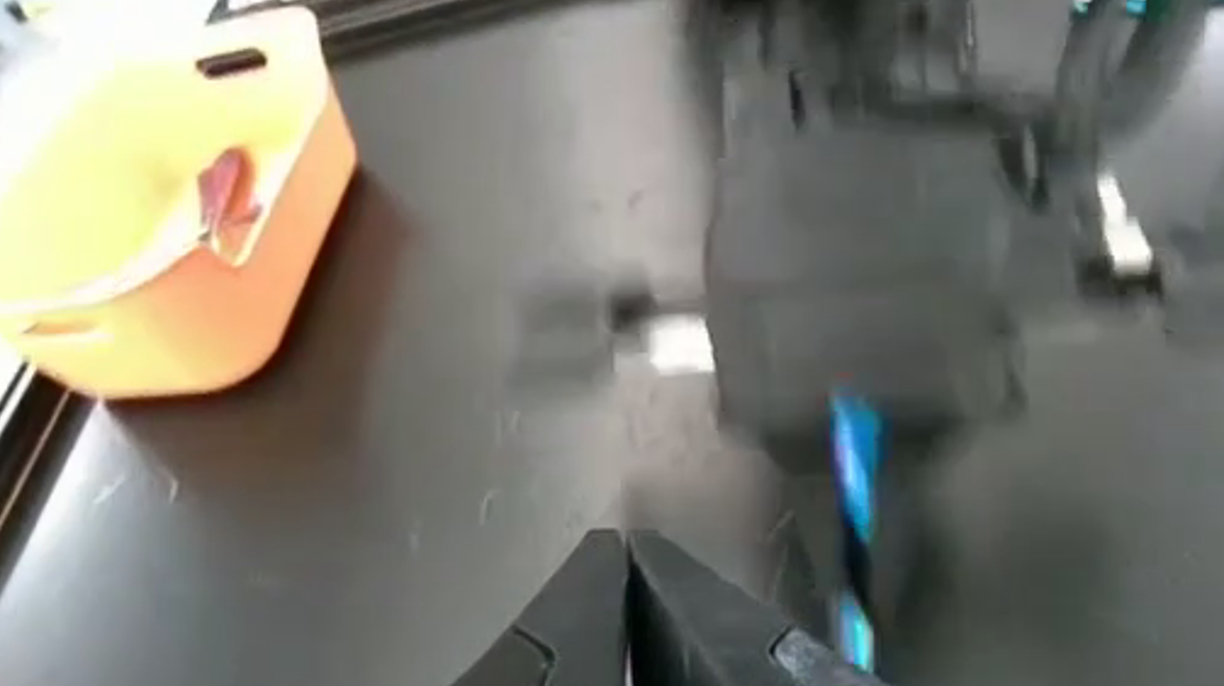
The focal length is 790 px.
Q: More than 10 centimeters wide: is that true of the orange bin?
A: Yes.
